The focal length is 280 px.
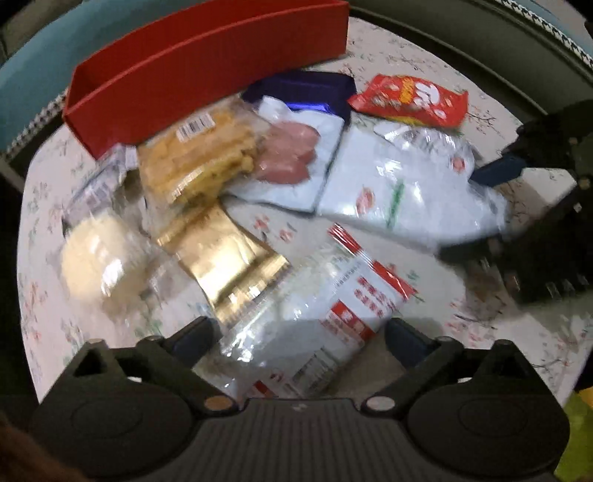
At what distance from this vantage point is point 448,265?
0.16m

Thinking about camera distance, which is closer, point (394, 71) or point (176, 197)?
point (176, 197)

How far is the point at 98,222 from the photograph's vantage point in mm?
133

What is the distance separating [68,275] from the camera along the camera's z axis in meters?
0.12

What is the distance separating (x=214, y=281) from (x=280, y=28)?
22.5 centimetres

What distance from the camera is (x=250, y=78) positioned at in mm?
220

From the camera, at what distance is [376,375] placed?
14.1cm

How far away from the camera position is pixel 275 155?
0.17m

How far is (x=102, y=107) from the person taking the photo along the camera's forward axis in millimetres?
151

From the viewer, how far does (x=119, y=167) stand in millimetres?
160

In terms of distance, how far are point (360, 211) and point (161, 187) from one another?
12.6 centimetres

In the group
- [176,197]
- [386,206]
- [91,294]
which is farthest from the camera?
[386,206]

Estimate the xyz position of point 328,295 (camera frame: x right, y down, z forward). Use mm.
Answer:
(15, 20, 145)

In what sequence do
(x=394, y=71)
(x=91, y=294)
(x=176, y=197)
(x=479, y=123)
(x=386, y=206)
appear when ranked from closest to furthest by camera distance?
(x=91, y=294) < (x=176, y=197) < (x=386, y=206) < (x=479, y=123) < (x=394, y=71)

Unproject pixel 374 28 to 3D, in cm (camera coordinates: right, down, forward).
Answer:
(11.8, -36.3, 31.3)

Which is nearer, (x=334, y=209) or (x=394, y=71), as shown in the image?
(x=334, y=209)

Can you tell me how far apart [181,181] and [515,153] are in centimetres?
21.4

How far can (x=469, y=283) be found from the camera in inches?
6.28

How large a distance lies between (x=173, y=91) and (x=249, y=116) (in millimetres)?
77

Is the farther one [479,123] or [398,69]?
[398,69]

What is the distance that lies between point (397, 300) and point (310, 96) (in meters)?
0.17

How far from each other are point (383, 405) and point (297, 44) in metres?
0.29

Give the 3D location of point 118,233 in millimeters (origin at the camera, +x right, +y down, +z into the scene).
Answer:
(-102, -14, 133)
